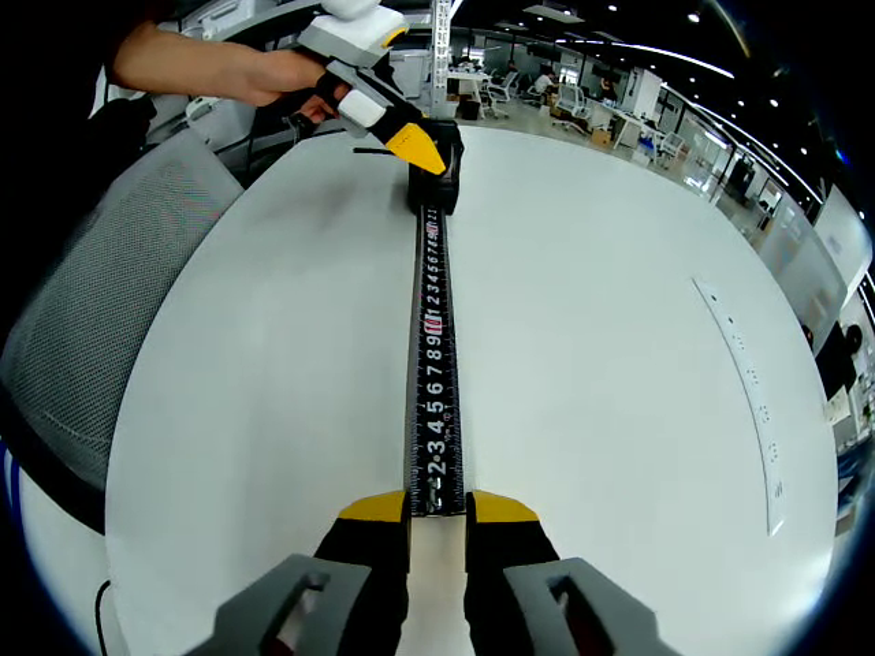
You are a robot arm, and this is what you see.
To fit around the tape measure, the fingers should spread 23 mm.
